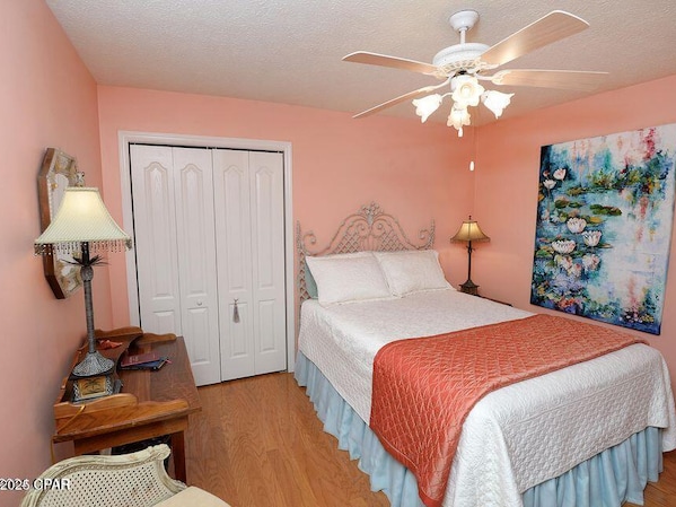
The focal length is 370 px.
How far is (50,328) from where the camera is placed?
1.56 metres

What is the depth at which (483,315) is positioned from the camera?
8.43 ft

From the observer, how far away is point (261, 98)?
2.98 metres

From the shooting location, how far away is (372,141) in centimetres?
349

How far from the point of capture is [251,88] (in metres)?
2.73

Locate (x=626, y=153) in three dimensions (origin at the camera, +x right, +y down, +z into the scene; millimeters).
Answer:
(2096, -727, 2623)

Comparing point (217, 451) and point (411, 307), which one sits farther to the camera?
point (411, 307)

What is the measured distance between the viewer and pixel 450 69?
1495 mm

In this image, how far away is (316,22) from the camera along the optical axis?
1.78 metres

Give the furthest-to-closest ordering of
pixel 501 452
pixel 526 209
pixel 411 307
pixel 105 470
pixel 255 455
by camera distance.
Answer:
pixel 526 209, pixel 411 307, pixel 255 455, pixel 501 452, pixel 105 470

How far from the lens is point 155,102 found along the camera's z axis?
9.12 feet

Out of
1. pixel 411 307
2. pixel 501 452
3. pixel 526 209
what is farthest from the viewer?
pixel 526 209

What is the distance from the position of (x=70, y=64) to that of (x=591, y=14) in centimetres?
262

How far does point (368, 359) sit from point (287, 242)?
1533 millimetres

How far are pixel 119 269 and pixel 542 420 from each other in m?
2.88

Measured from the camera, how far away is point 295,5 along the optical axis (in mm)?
1638

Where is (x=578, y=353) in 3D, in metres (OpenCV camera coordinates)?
(1.21, 0.50, 1.82)

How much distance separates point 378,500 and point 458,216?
2.89 metres

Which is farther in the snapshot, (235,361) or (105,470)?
(235,361)

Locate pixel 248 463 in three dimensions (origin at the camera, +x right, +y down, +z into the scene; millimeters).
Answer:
(-528, 1248, 2202)

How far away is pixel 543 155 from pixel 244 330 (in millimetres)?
3050

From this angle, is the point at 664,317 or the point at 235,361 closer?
the point at 664,317

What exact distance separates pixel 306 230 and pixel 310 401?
142cm
